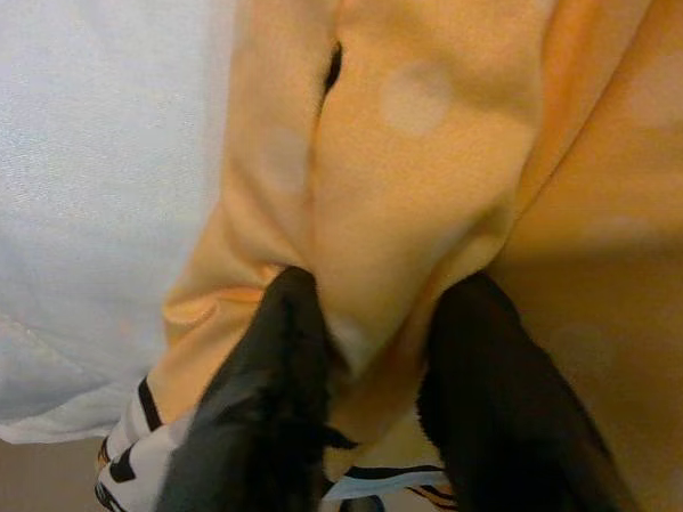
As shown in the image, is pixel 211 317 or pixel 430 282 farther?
pixel 211 317

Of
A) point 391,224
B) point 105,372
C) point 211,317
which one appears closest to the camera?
point 391,224

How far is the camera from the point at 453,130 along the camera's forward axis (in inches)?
2.62

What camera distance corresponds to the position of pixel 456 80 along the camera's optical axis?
0.06m

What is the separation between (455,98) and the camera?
0.214 feet

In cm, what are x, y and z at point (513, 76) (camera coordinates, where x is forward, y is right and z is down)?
(6.4, 2.4, -2.5)

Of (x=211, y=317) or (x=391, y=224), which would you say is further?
(x=211, y=317)

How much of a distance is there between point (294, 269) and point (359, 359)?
0.067 feet

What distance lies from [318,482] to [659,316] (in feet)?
0.20

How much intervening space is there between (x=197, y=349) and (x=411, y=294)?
6.4 centimetres

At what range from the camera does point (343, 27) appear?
0.223 feet

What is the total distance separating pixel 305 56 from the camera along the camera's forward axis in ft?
0.24

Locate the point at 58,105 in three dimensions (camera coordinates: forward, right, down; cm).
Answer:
(12.4, -7.7, -4.1)

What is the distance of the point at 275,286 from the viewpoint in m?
0.08

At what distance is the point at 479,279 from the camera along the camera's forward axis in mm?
77

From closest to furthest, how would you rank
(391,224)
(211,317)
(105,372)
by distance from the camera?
(391,224)
(211,317)
(105,372)

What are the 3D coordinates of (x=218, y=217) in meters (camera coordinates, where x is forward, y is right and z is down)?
(0.104, -0.028, -0.009)

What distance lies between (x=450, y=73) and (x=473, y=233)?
0.081 feet

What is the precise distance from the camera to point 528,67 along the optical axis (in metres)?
0.06

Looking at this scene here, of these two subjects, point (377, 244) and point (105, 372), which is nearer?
point (377, 244)

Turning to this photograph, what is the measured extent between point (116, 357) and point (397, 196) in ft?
0.48

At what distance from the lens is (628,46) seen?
0.07m
